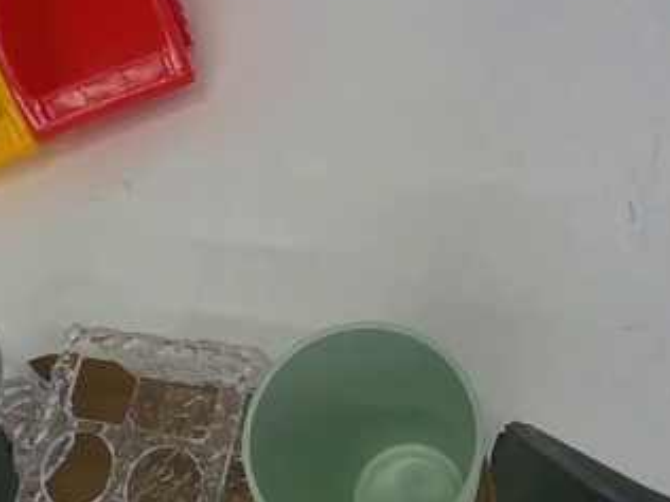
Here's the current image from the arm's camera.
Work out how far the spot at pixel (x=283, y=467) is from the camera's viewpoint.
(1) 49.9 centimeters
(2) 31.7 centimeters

2

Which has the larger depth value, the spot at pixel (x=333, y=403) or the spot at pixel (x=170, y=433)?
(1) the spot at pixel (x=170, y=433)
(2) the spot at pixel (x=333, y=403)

1

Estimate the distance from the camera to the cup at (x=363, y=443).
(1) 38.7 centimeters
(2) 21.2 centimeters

1

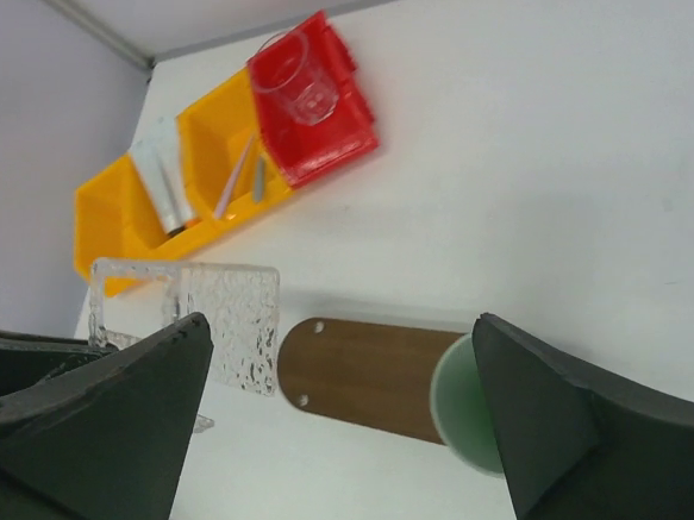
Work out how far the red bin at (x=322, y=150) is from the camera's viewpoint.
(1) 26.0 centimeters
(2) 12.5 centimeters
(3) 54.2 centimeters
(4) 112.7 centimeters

3

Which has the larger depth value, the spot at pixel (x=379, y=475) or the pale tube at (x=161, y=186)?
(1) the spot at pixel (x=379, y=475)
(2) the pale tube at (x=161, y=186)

2

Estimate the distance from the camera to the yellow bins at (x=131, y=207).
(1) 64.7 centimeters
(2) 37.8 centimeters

1

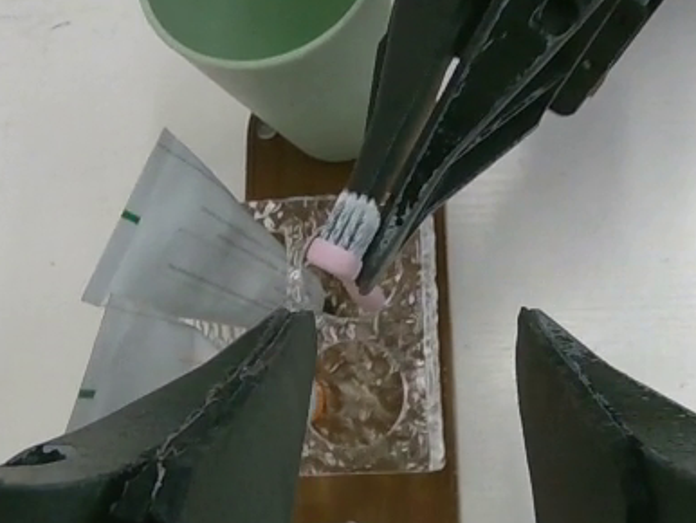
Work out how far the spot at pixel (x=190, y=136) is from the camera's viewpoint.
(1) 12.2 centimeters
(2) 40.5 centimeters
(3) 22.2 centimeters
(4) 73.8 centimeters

2

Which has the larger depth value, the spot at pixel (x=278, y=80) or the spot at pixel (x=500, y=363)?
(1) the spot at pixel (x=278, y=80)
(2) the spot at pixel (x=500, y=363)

2

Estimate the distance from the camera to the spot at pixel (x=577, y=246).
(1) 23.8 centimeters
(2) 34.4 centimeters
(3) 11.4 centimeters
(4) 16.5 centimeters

2

